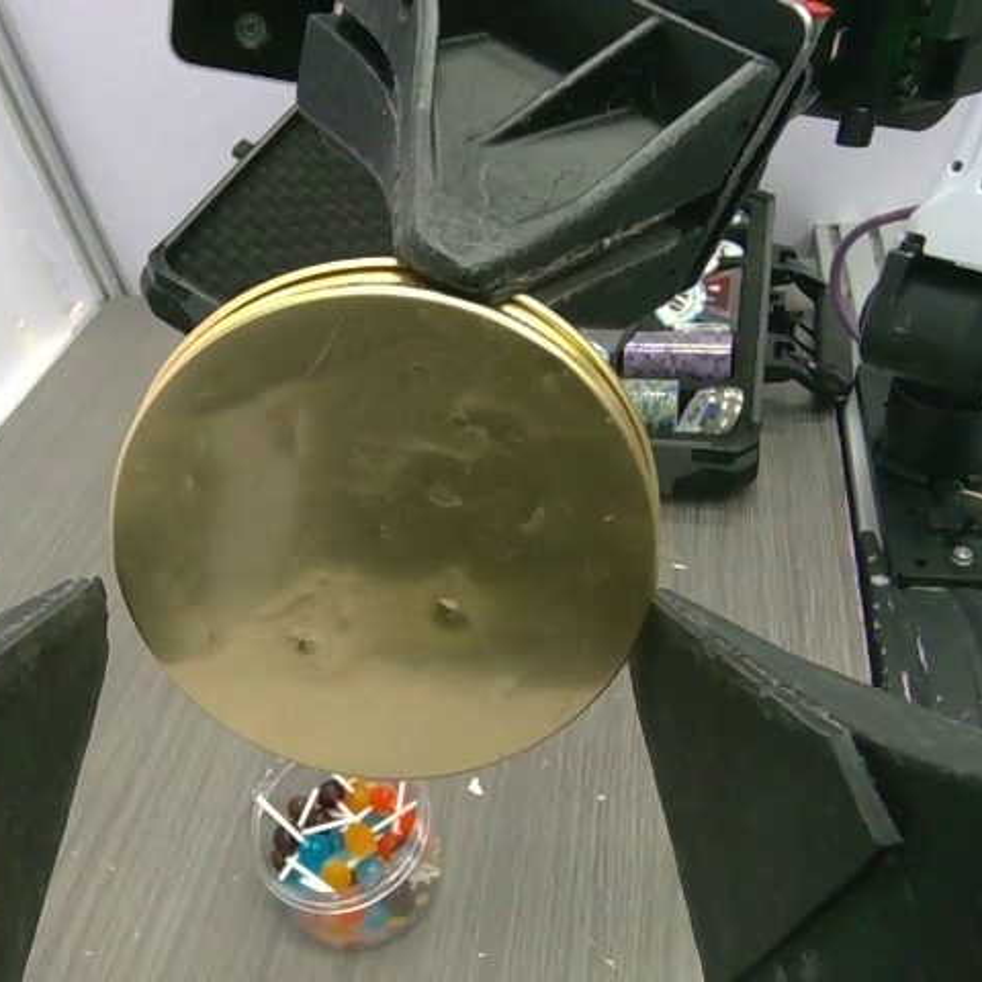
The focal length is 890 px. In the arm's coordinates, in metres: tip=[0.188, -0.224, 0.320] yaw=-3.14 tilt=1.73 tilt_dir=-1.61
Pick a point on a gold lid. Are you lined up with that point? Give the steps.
Gold lid: pixel (389, 481)
Going straight down, the gripper lands at: (365, 602)
Offset right in the picture ~ 0.011 m
Offset up in the picture ~ -0.004 m
Picture right, in the arm's axes = (cos(yaw), sin(yaw)) = (cos(-3.14), sin(-3.14)) = (-1.000, -0.002)
Picture up, in the arm's axes = (-sin(yaw), cos(yaw)) = (0.002, -1.000)
Move = offset right * picture right + offset up * picture up = 0.011 * (-1.000, -0.002) + (-0.004) * (0.002, -1.000) = (-0.011, 0.004) m
New position = tip + move = (0.188, -0.224) + (-0.011, 0.004) = (0.177, -0.220) m
Distance to move = sqrt((-0.011)**2 + 0.004**2) = 0.012 m
Lined up (within 0.02 m)? 0.012 < 0.02, so yes
